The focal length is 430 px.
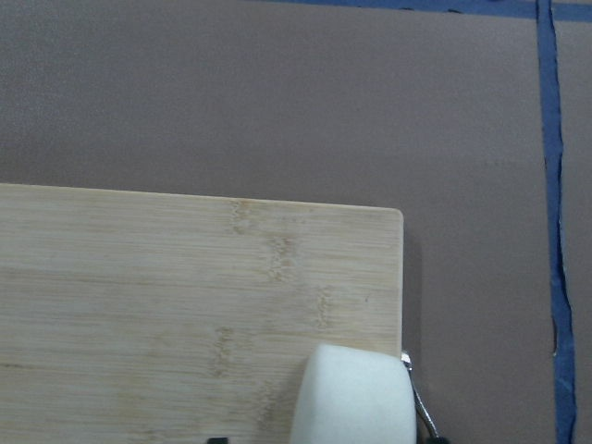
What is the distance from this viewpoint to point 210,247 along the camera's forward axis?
17.7 centimetres

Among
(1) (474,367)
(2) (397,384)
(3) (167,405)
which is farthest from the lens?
(1) (474,367)

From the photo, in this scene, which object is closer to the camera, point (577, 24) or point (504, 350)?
point (504, 350)

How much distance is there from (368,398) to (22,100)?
0.654 ft

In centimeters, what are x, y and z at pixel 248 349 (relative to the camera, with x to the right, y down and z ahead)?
(-1.9, 4.9, 17.0)

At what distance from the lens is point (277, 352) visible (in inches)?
6.71

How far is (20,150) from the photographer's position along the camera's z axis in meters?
0.20

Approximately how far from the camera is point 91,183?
7.68 inches

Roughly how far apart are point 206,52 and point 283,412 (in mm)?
166

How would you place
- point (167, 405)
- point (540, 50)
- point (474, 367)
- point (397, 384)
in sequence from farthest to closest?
point (540, 50)
point (474, 367)
point (167, 405)
point (397, 384)

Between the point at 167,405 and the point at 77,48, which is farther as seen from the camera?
the point at 77,48

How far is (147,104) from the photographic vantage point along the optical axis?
0.664ft

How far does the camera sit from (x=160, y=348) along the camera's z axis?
17.0 centimetres

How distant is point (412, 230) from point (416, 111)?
0.06 meters

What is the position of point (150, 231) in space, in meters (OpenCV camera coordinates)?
(-0.060, 0.003, 0.177)

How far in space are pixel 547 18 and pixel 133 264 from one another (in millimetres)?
231

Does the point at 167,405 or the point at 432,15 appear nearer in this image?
the point at 167,405

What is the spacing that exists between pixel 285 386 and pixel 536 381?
0.363 feet

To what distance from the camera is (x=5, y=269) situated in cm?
17.3

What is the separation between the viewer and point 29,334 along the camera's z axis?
6.66 inches

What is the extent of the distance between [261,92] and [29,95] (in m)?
0.11

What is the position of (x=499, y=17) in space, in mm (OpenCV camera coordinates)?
(102, -104, 216)

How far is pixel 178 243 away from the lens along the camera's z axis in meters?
0.18
